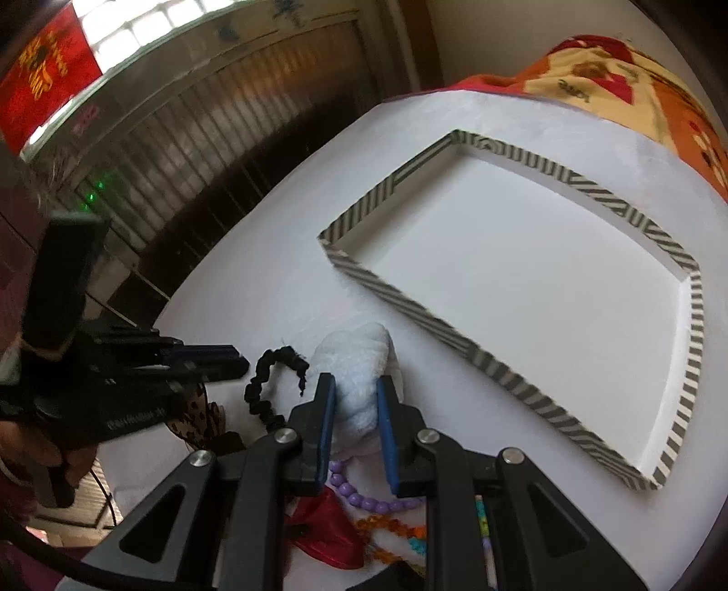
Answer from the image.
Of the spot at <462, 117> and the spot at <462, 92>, the spot at <462, 92> is higher.
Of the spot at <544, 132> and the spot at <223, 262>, the spot at <223, 262> is lower.
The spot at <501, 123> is 2.9 centimetres above the table.
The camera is 18.6 centimetres above the table.
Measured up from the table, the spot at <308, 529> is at 2.2 centimetres.
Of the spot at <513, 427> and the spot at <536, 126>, the spot at <536, 126> is higher.
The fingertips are 6.0 centimetres off the table.
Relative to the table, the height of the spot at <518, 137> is 2.3 centimetres.
